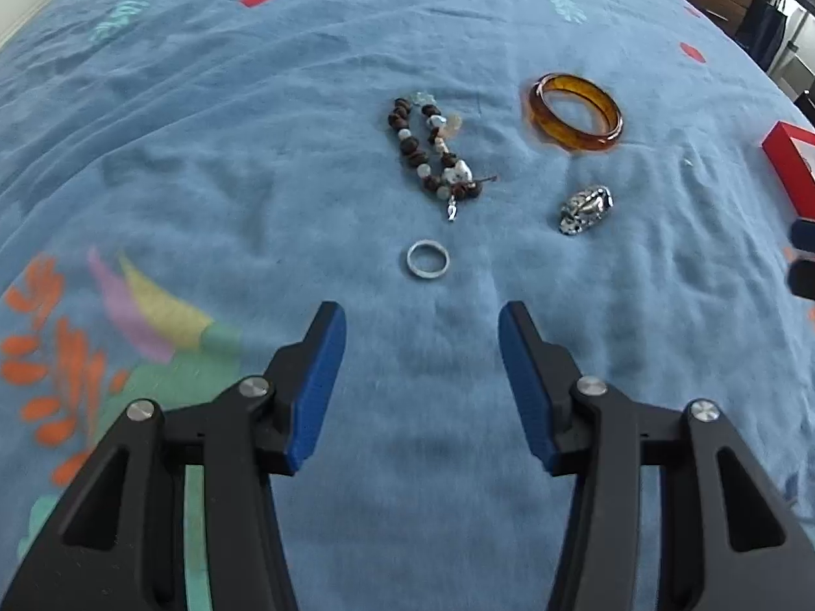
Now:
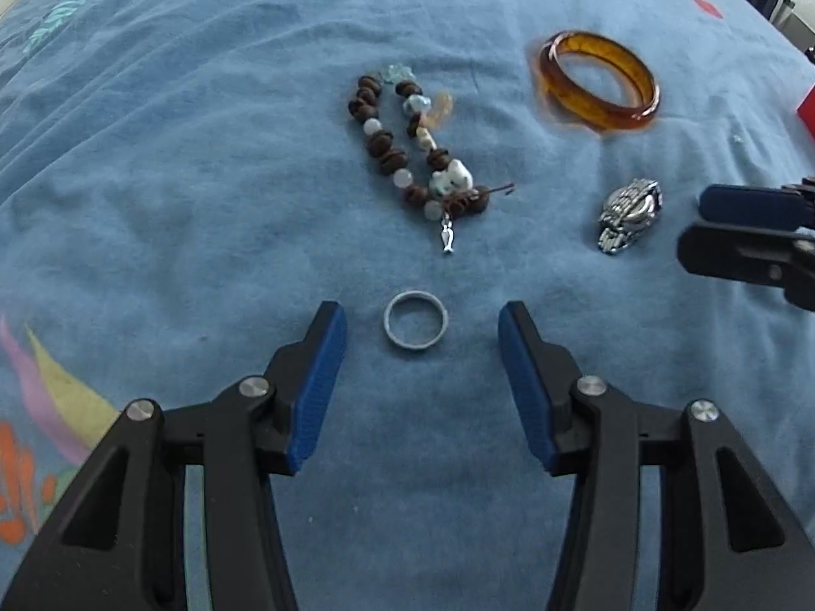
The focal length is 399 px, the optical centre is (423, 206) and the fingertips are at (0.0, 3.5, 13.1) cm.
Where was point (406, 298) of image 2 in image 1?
[422, 246]
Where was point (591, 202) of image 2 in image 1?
[557, 198]
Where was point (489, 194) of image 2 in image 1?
[482, 184]
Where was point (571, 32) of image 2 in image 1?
[557, 74]
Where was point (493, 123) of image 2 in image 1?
[489, 138]
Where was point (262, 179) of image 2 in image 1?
[326, 162]
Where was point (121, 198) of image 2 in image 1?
[211, 166]
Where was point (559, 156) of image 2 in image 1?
[536, 165]
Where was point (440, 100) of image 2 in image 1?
[453, 120]
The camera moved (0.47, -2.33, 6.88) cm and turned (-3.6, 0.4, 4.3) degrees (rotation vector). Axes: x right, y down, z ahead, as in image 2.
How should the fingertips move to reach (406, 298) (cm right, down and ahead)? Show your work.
Same point in image 1: (422, 246)
Lens distortion: small
Corrected for the turn = (422, 246) rotated by (3.6, -0.4, -4.3) degrees = (421, 221)
Shift in y = 221 − 298 = -77 px
Pixels from centre = 221 − 206 = 15 px
Depth = (focal length × move down − pixels from centre × move ahead) ÷ shift = (399 × (-2.33) − 15 × 6.88) ÷ (-77) = (-929.67 − 103.2) ÷ (-77) = -1032.87 ÷ (-77) = 13.4 cm
Right of the camera = (x − centre x) × depth ÷ focal length = (406 − 423) × 13.4 ÷ 399 = -0.6 cm
Down from the camera = (y − centre y) × depth ÷ focal length = (298 − 206) × 13.4 ÷ 399 = 3.1 cm
From the fingertips = (right, down, depth) − fingertips = (-0.6, 3.1, 13.4) − (0.0, 3.5, 13.1) = (-0.6, -0.4, 0.3) cm
Between the fingers? yes
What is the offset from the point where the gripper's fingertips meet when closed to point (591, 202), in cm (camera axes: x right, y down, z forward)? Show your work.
Same point in image 1: (557, 198)
Lens distortion: small
Corrected for the turn = (557, 198) rotated by (3.6, -0.4, -4.3) degrees = (553, 163)
Shift in y = 163 − 202 = -39 px
Pixels from centre = 163 − 206 = -43 px
Depth = (focal length × move down − pixels from centre × move ahead) ÷ shift = (399 × (-2.33) − (-43) × 6.88) ÷ (-39) = (-929.67 − (-295.84)) ÷ (-39) = -633.83 ÷ (-39) = 16.3 cm
Right of the camera ≈ 7.3 cm
Down from the camera ≈ -0.2 cm
From the fingertips = (right, down, depth) − fingertips = (7.3, -0.2, 16.3) − (0.0, 3.5, 13.1) = (7.3, -3.7, 3.2) cm
Between the fingers? no
